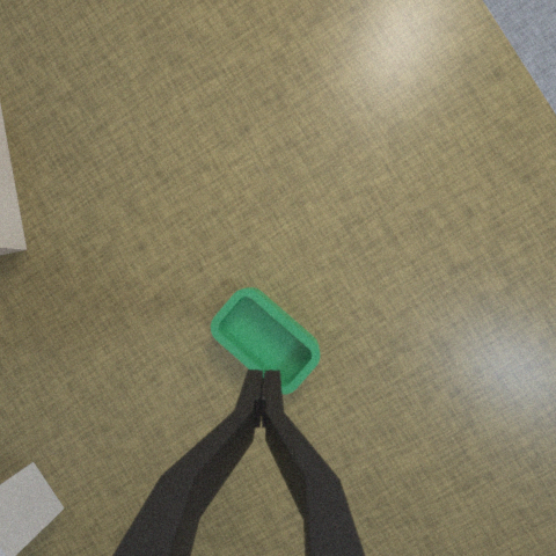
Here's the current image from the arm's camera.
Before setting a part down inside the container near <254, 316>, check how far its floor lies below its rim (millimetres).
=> 15 millimeters
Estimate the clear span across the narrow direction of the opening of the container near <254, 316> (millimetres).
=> 33 millimeters
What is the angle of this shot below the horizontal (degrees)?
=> 85 deg
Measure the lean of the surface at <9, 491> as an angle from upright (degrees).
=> 0 deg
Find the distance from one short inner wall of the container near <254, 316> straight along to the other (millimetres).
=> 64 millimeters
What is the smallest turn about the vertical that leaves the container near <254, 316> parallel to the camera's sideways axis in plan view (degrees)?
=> 41 deg
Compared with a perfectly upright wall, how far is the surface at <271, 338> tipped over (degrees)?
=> 90 deg
